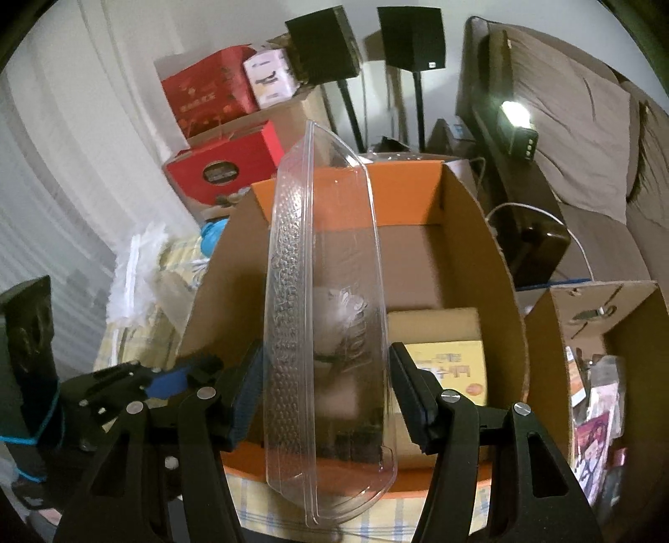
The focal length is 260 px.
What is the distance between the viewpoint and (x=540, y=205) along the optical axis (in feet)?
1.025

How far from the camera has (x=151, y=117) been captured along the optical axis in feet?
1.644

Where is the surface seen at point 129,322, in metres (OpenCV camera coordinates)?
(-0.322, 0.074, 0.324)

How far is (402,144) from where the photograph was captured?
0.803m

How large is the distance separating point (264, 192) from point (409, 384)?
28.0cm

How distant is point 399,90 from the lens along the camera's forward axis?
74.3cm

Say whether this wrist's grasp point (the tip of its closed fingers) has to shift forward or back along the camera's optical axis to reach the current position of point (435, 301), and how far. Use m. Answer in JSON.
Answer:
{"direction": "forward", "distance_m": 0.123}

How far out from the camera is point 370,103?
2.674 ft

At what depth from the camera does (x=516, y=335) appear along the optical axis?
0.447ft

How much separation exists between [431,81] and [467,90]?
0.138 metres

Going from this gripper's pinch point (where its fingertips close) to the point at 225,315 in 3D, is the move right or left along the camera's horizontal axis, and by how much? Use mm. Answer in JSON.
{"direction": "left", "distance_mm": 104}

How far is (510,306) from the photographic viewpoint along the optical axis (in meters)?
0.149

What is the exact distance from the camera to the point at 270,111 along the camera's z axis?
21.36 inches

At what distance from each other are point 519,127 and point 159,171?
80.1cm

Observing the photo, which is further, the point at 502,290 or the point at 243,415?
the point at 502,290

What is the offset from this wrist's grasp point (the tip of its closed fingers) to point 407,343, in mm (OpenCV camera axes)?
(57, 12, 48)

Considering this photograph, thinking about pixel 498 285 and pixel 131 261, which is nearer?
pixel 498 285

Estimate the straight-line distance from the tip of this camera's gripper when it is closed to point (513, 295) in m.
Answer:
0.132

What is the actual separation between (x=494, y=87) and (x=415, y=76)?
0.262 m

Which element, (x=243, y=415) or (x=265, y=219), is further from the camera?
(x=265, y=219)

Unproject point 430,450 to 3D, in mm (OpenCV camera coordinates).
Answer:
(31, 53, 61)

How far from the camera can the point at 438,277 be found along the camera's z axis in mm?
268

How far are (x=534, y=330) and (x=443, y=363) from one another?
0.131 metres

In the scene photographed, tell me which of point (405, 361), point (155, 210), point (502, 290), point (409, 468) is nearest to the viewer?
point (405, 361)

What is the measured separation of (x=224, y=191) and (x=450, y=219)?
60.9cm

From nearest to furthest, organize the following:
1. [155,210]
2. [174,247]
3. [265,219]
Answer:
[265,219]
[174,247]
[155,210]

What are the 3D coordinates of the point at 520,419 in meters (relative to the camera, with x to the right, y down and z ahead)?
(0.061, 0.045, 0.055)
